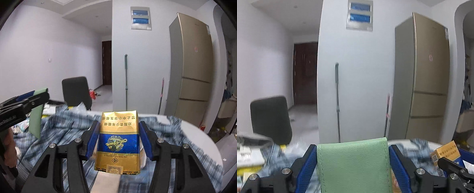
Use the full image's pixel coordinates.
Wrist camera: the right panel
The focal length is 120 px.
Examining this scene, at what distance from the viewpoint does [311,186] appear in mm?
291

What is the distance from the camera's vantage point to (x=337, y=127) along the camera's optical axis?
4.970 ft

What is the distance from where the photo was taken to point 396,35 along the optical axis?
139.0cm

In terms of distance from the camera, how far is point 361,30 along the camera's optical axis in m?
1.373

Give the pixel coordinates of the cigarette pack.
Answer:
(447, 154)

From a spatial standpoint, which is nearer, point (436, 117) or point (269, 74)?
point (436, 117)

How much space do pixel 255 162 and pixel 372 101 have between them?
1.380m

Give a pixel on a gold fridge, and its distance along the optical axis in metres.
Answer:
(424,78), 1.056 metres

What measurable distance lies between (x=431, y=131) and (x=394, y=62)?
95.6 cm

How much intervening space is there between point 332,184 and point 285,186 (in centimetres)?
5.0

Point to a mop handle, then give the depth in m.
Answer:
(337,106), 1.460 m

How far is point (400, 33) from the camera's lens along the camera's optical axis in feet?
4.153

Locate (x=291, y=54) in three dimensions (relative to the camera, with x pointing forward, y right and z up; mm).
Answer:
(3526, -2059, 1431)

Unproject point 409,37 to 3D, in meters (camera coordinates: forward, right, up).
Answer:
(1.089, 0.549, 0.627)

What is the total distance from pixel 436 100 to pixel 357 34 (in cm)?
117.2

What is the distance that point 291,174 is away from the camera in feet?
0.197

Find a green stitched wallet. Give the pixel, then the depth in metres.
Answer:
(356, 183), 0.088 metres

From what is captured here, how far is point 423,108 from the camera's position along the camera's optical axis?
1.113m

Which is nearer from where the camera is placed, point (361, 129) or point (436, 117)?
point (436, 117)

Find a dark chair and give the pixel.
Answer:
[271,120]

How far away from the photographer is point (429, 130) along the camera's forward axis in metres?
1.178
